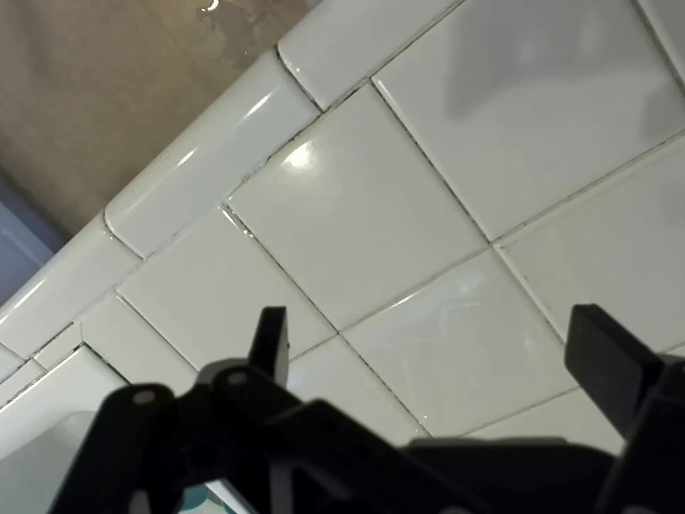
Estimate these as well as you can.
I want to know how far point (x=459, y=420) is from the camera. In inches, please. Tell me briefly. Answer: Looking through the camera, point (x=459, y=420) is about 14 inches away.
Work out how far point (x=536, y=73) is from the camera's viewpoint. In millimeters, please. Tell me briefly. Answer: The range from the camera to point (x=536, y=73) is 244 millimeters.
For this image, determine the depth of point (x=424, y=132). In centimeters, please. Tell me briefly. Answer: Seen from the camera, point (x=424, y=132) lies at a depth of 27 centimeters.
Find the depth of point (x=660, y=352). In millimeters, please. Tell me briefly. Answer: The estimated depth of point (x=660, y=352) from the camera is 300 millimeters.
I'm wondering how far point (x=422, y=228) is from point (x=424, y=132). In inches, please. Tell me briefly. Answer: In the real scene, point (x=424, y=132) and point (x=422, y=228) are separated by 2 inches, point to point.
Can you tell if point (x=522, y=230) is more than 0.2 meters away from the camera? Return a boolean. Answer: True
